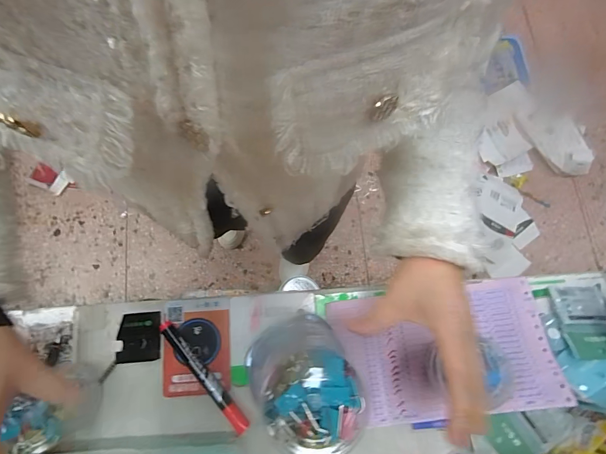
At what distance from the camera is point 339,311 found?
0.407 meters

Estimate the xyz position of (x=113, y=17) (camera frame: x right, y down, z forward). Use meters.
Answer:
(-0.078, -0.086, 0.142)

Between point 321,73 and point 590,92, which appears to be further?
point 590,92

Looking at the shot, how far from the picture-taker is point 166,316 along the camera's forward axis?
399 mm

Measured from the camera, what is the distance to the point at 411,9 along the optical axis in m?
0.157

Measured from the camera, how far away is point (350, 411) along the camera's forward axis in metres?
0.222

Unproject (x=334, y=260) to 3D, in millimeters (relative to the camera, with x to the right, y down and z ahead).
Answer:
(124, 130, 1358)

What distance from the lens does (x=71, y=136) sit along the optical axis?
0.176 metres

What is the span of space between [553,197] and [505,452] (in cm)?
139.1

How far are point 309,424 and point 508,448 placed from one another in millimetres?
283

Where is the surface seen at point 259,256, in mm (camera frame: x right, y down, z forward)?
(-167, 114, 1340)

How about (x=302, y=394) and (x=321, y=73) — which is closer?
(x=321, y=73)

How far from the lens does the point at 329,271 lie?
52.86 inches

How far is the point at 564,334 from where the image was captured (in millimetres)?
390

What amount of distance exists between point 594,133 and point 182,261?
5.960ft

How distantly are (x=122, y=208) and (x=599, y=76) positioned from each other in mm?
2205

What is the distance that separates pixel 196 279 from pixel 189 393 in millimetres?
958

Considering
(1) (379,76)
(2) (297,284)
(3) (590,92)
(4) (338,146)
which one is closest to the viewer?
(1) (379,76)

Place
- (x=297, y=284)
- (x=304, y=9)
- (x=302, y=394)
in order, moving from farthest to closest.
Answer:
(x=297, y=284), (x=302, y=394), (x=304, y=9)

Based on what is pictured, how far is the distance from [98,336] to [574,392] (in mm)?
510

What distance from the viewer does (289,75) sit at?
169 millimetres

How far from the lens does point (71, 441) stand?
364 millimetres

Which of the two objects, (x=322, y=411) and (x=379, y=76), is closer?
(x=379, y=76)
